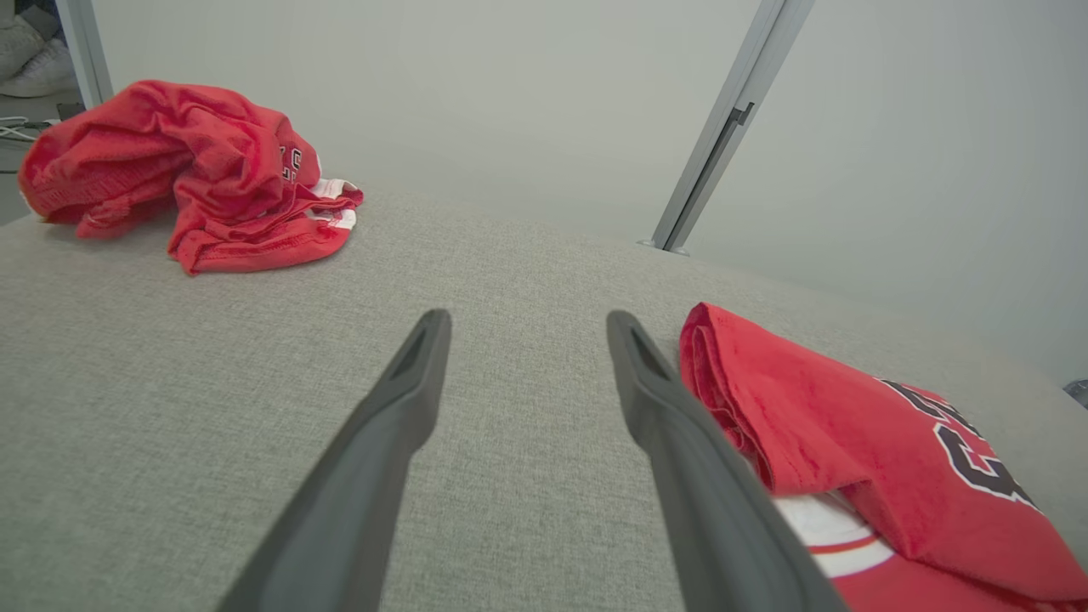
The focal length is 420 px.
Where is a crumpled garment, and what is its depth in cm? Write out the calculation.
Location: (196, 171)
Opposite edges: (168, 253), (223, 88)
Apparent span = sqrt((223 - 168)**2 + (253 - 88)**2) = 174 px
Actual span ~ 11.1 cm
Distance = focal length * actual span / apparent span = 420 * 11.1 / 174 = 26.8 cm
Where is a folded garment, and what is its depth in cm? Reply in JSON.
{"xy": [851, 434], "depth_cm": 23.3}
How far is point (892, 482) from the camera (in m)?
0.22
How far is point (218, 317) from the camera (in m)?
0.23
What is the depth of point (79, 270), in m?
0.24
